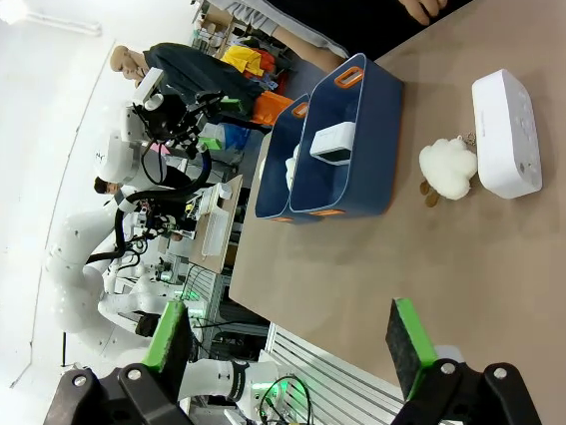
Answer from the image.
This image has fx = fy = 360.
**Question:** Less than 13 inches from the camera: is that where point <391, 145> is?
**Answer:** no

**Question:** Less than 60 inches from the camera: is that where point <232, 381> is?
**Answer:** yes

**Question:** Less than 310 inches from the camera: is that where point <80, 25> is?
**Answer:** yes

